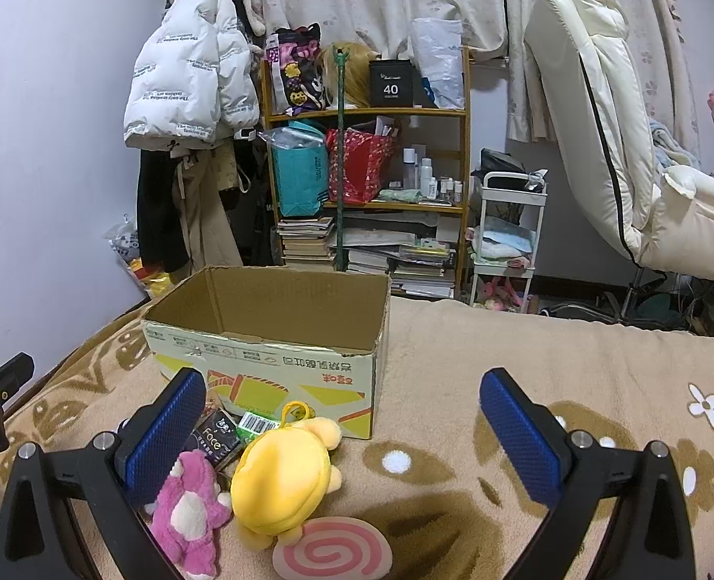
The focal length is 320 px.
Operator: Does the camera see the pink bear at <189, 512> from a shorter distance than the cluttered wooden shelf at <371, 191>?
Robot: yep
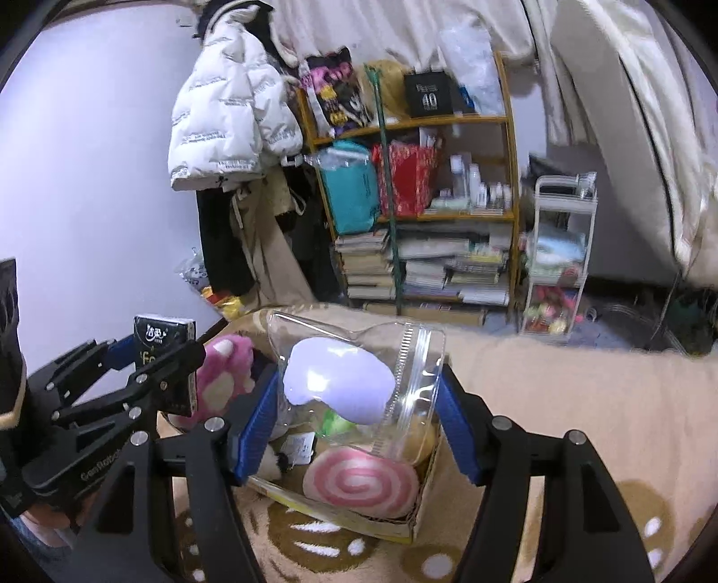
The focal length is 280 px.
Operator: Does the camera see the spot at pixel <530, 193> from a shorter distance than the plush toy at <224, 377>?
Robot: nope
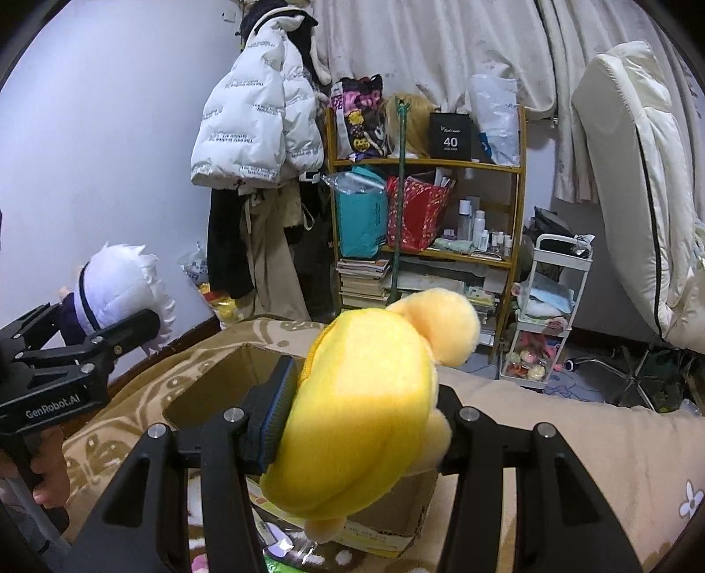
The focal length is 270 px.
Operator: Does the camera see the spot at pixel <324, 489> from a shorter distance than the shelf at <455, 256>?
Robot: yep
